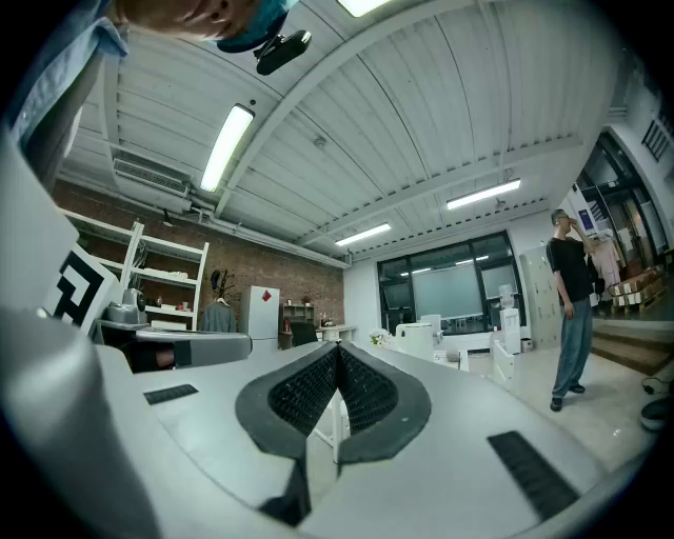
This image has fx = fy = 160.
Operator: Is pixel (285, 286) less than 2 m from the camera?
Robot: no
Operator: ok so pixel (448, 152) and pixel (437, 280), which one is further away from the camera in this shot
Robot: pixel (437, 280)
Operator: Which one is deeper in the image, pixel (280, 262) or pixel (306, 145)?
Robot: pixel (280, 262)
Operator: How far does the camera sit from pixel (261, 161) in meters?
Robot: 1.72
Operator: So how far away from us is pixel (454, 338) in this picture in meters?
Robot: 2.88
